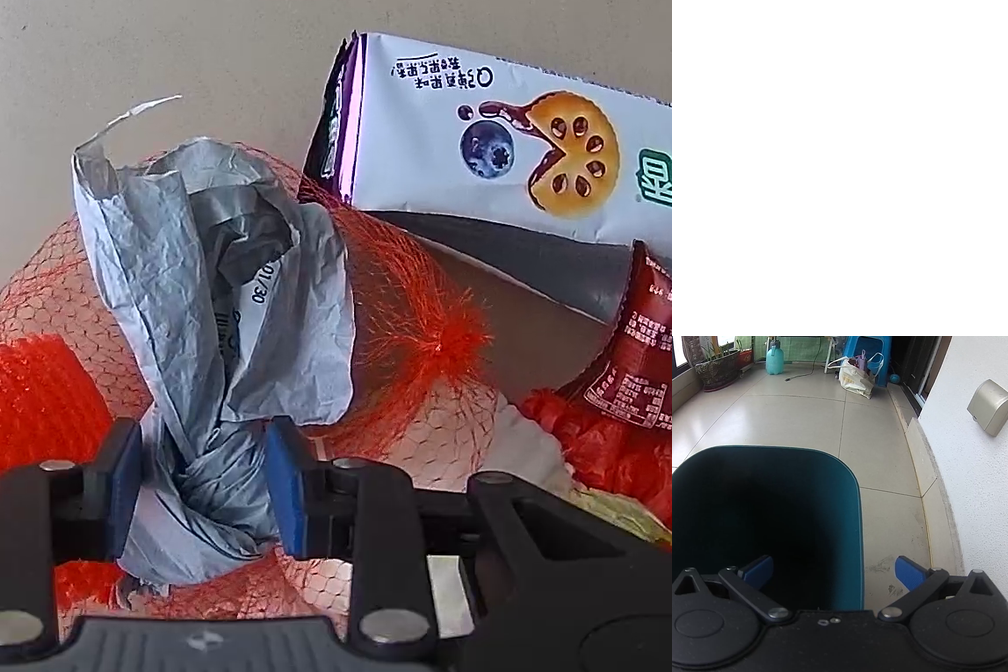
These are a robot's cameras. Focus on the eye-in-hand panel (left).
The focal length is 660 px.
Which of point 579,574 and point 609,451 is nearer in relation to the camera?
point 579,574

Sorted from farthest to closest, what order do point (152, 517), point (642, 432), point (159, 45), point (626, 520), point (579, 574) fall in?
point (159, 45) > point (642, 432) > point (626, 520) > point (152, 517) > point (579, 574)

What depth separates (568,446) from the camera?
205 mm

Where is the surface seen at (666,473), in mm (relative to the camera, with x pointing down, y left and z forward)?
(47, -111, 195)

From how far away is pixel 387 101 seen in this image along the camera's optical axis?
0.599 ft

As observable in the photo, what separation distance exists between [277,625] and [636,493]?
168mm

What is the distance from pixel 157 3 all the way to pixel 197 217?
0.462 feet

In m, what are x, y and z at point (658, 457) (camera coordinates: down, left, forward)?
(0.042, -0.109, 0.197)

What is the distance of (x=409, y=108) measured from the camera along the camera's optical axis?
0.183 meters

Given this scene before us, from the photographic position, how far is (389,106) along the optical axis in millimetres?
183

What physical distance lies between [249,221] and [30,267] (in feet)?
0.401

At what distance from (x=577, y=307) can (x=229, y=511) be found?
12.7cm

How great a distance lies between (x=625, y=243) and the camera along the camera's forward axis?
0.193m

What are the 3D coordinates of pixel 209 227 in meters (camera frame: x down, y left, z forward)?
(-0.023, 0.027, 0.136)

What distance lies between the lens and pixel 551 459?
18.4 centimetres

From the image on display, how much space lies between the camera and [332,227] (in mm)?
147

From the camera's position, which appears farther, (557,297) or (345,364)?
(557,297)

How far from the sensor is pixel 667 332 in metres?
0.186

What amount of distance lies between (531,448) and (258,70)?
16.1cm

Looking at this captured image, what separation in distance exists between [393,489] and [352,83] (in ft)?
0.429

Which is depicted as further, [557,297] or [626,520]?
[557,297]

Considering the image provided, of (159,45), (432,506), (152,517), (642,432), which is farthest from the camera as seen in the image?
(159,45)

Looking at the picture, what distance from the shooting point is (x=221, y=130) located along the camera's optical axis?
226 millimetres
